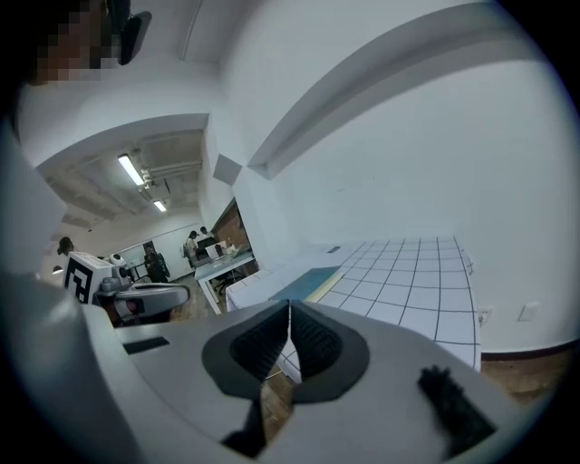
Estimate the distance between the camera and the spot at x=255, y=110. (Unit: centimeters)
Roughly 70.4 cm.
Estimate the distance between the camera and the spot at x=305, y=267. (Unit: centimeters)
Roughly 58.5 cm.
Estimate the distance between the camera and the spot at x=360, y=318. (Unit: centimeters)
Roughly 6.8 cm.
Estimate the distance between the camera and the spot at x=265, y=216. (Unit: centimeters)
Roughly 104.7 cm.
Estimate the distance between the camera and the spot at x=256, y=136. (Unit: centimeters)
Roughly 78.2 cm.
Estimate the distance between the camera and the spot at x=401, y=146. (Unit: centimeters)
Roughly 39.3 cm.
